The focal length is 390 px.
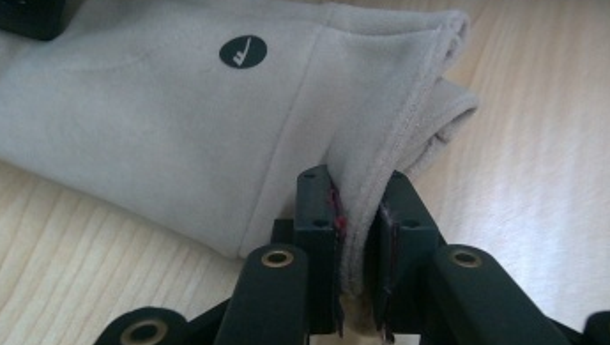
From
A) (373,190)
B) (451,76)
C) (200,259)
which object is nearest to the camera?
(373,190)

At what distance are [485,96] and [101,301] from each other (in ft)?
0.489

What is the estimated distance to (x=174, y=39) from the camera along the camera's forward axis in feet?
0.466

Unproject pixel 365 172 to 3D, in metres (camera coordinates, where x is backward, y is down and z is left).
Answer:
(-0.089, 0.000, -0.014)

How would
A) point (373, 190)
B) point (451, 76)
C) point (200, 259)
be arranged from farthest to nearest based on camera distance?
1. point (451, 76)
2. point (200, 259)
3. point (373, 190)

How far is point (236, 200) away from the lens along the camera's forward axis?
10.9cm

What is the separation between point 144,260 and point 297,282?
81 mm

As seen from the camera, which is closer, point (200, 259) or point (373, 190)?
point (373, 190)

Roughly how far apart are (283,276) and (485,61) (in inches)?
4.94

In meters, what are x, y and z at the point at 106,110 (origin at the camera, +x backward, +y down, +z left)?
(-0.127, -0.020, 0.064)

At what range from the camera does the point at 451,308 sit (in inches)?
2.40

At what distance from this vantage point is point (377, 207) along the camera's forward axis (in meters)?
0.087

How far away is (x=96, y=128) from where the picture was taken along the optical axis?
12.4cm

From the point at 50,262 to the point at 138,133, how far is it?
54 mm

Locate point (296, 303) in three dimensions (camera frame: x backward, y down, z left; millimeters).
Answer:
(-59, 21, 1)

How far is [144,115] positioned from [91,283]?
57 millimetres

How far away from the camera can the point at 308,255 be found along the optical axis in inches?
3.00

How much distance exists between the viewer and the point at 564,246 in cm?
11.3

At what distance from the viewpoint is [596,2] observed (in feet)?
0.507

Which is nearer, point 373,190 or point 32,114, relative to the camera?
point 373,190

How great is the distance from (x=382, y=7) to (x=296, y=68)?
6.6 centimetres

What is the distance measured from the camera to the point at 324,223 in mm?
78
